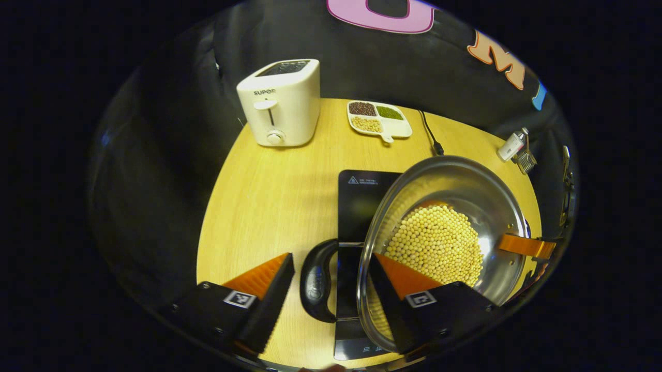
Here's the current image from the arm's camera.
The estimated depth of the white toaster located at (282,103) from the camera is 222 millimetres.
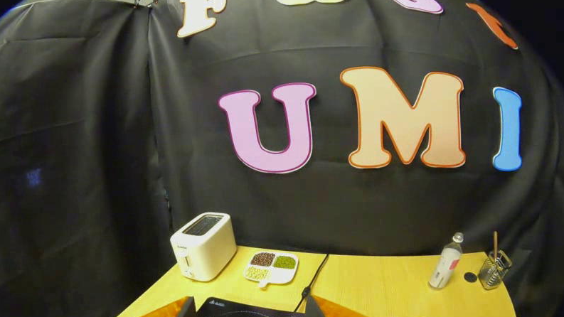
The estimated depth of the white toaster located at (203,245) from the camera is 520 millimetres.
